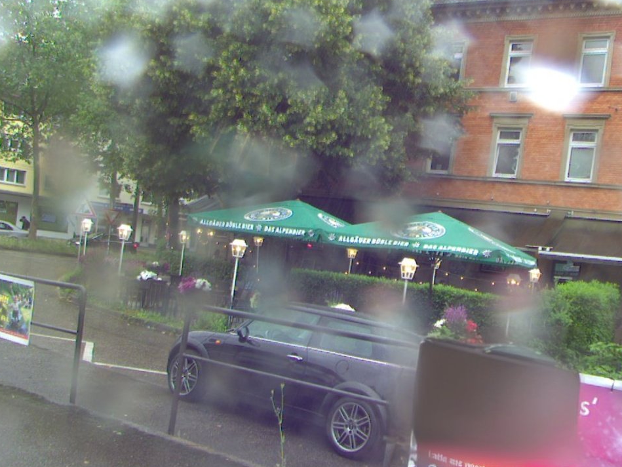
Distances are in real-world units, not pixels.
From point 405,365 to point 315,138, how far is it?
42.2ft

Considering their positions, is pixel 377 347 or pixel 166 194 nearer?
pixel 377 347

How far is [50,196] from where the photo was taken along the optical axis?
2345 inches

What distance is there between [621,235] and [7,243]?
1203 inches

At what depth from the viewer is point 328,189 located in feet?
85.8

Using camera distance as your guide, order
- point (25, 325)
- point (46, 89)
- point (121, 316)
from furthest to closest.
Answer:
point (46, 89) > point (121, 316) > point (25, 325)

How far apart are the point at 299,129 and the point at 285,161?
2.58 metres

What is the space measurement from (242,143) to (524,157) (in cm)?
1201

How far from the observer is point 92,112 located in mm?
26177

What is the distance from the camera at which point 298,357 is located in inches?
269

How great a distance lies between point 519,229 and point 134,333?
1509cm

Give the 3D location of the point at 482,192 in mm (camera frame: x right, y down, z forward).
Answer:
(6864, -1577, 25704)

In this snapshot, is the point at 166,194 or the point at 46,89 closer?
the point at 166,194

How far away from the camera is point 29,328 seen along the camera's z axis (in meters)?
6.30

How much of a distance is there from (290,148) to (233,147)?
1596 millimetres

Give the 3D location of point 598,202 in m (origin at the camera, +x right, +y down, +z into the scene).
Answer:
(10.55, -1.09, 23.36)

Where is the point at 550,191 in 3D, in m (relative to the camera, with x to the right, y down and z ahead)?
(9.11, -1.50, 24.27)

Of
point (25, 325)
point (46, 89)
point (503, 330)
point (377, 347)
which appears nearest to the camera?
point (25, 325)

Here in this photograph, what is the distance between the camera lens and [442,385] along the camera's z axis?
7.06 meters

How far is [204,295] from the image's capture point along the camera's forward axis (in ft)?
49.8

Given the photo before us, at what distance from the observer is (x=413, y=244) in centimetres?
1345

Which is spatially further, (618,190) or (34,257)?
(34,257)

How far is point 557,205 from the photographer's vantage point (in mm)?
24134
